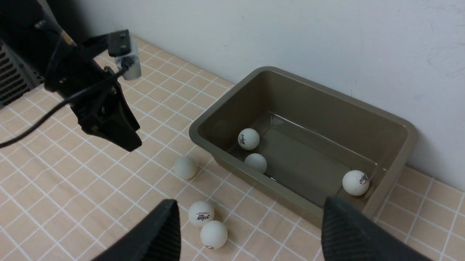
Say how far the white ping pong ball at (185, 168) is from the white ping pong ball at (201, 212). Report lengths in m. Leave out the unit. 0.093
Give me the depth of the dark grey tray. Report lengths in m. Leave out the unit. 0.629
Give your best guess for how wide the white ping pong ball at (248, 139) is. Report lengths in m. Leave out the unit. 0.039
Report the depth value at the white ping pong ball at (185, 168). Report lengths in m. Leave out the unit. 0.555
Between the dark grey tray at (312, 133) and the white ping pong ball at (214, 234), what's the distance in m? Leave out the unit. 0.277
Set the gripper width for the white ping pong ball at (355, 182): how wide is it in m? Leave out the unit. 0.041
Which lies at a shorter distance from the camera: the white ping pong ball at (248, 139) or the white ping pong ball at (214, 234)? white ping pong ball at (214, 234)
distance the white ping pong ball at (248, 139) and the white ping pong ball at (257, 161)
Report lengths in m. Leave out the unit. 0.050
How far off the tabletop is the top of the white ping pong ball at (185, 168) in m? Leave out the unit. 0.037
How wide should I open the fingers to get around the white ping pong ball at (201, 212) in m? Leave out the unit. 0.039
